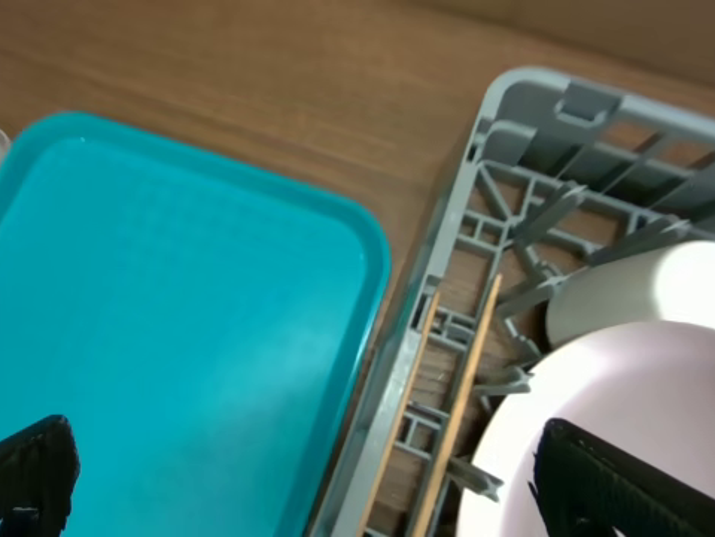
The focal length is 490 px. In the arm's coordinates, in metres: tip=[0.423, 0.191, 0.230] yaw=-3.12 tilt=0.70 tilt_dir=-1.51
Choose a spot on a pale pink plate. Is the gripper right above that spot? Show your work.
Pale pink plate: pixel (668, 387)
Going straight down, the gripper lands at: (316, 415)
Offset right in the picture ≈ 0.168 m
Offset up in the picture ≈ 0.015 m
Picture right, in the arm's axes = (cos(yaw), sin(yaw)) = (cos(-3.12), sin(-3.12)) = (-1.000, -0.022)
Picture up, in the arm's axes = (-sin(yaw), cos(yaw)) = (0.022, -1.000)
Move = offset right · picture right + offset up · picture up = 0.168 · (-1.000, -0.022) + 0.015 · (0.022, -1.000) = (-0.168, -0.019) m
Target = tip + move = (0.423, 0.191) + (-0.168, -0.019) = (0.255, 0.172) m
Distance to move = √((-0.168)² + (-0.019)²) = 0.169 m
Lined up (within 0.02 m)? 0.169 ≥ 0.02, so no
